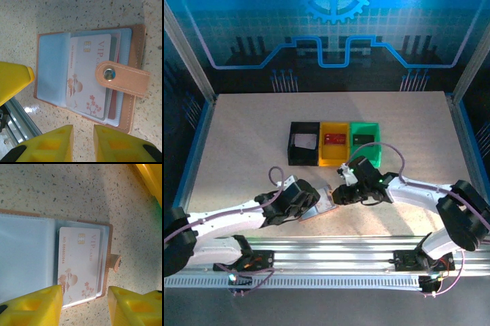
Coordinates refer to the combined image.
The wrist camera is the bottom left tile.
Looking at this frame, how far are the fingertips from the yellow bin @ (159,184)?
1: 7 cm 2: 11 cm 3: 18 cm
3
